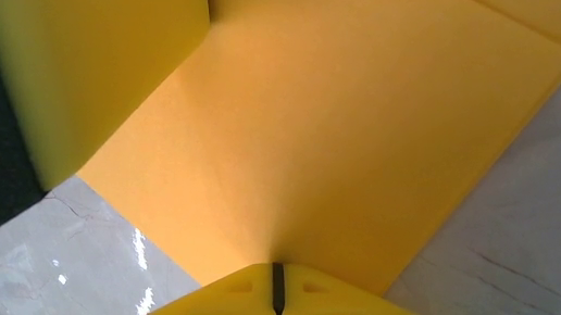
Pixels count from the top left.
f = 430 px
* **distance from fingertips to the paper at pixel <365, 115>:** 5 cm
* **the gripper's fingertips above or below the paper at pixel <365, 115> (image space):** below
